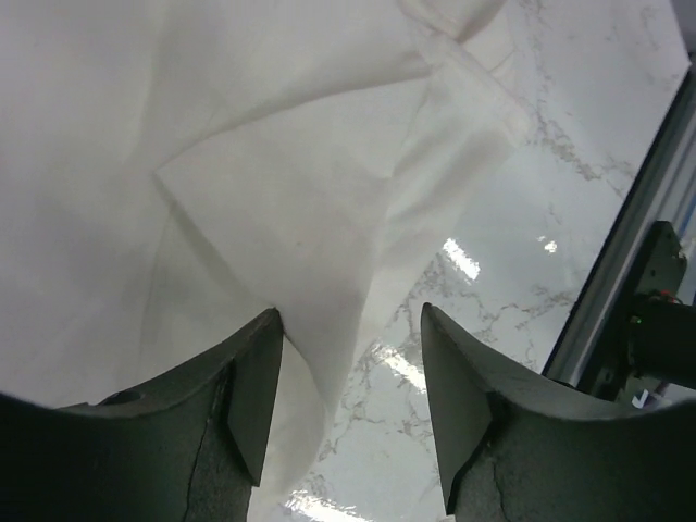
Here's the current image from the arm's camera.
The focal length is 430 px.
**I'm wondering how far the white t-shirt at (272, 185) is from the surface at (525, 359).**
About 0.214 m.

**Please report the distance between the lens and the white t-shirt at (272, 185).**
About 0.176 m.

**Which object, the surface at (99, 44) or the surface at (525, 359), has more distance to the camera?**
The surface at (525, 359).

**For the log: distance between the surface at (675, 339) and the surface at (99, 44)?**
About 0.384 m.

